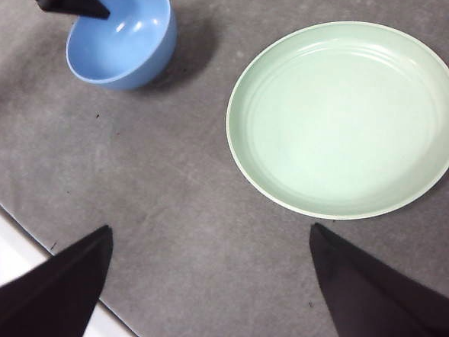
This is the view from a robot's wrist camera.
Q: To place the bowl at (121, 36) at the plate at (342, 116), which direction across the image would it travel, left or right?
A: right
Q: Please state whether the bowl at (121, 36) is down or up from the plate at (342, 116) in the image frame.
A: up
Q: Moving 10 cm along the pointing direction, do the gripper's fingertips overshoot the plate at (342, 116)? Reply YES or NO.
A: NO
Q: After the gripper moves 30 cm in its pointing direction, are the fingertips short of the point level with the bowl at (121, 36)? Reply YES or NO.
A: YES
